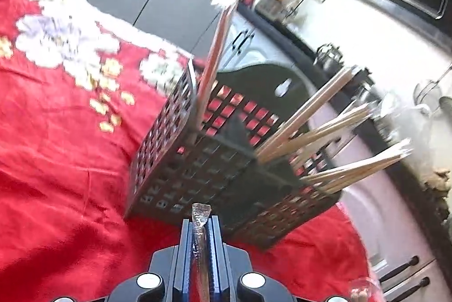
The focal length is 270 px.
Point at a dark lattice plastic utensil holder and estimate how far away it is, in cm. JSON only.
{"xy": [182, 164], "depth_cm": 19.4}
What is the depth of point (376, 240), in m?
0.522
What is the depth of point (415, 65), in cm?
91.8
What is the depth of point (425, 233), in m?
0.415
